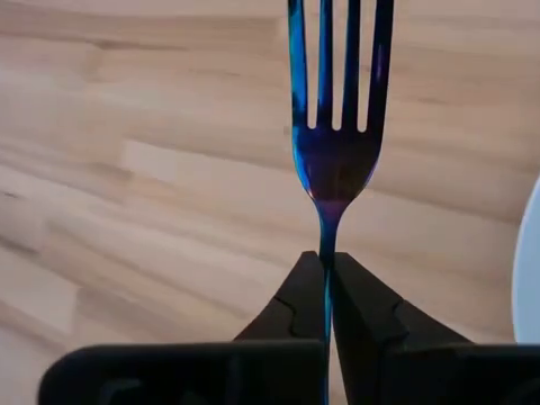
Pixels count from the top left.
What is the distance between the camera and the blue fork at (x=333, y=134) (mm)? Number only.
98
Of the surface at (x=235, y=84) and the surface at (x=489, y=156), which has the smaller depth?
surface at (x=489, y=156)
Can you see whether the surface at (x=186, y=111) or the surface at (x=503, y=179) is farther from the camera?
surface at (x=186, y=111)
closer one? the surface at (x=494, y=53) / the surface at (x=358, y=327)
surface at (x=358, y=327)
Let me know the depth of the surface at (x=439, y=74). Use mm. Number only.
191
